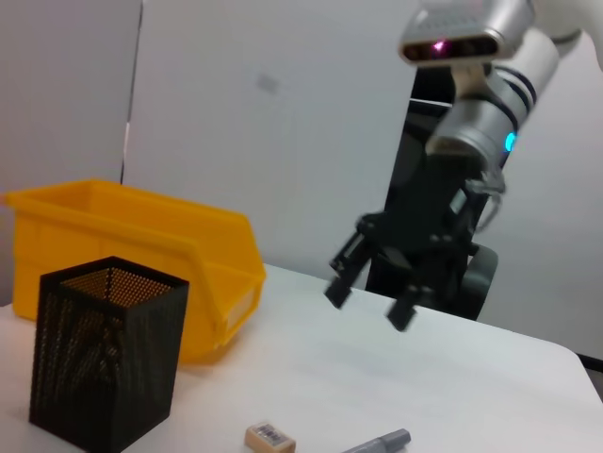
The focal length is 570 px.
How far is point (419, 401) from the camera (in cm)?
54.1
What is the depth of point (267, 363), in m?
0.554
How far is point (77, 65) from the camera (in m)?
0.722
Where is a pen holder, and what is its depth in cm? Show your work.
Position in the image: (103, 363)
Edge pixels: (33, 348), (177, 361)
Size in the image = √((177 − 33)² + (361 − 348)²) = 145 px
Physical size ≈ 9.7 cm
Depth = focal length × physical size ÷ size in the image = 570 × 9.7 ÷ 145 = 38.1 cm
